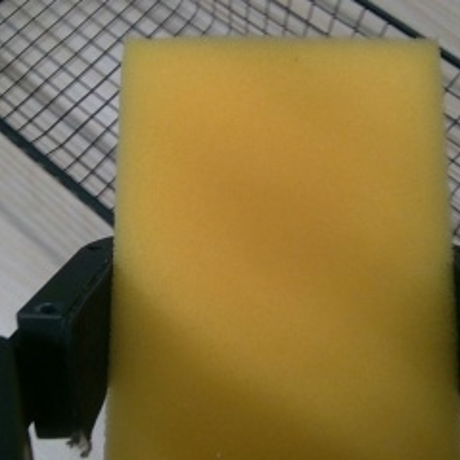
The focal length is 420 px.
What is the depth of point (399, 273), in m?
0.08
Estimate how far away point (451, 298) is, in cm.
8.0
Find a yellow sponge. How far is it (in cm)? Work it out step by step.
Location: (284, 353)
Edge pixels: (115, 249), (449, 249)
Size in pixels = 449 - 115 = 334 px
Real size ≈ 6.4 cm
Depth = focal length · real size / size in pixels = 420 · 6.4 / 334 = 8.0 cm
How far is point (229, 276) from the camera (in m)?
0.08
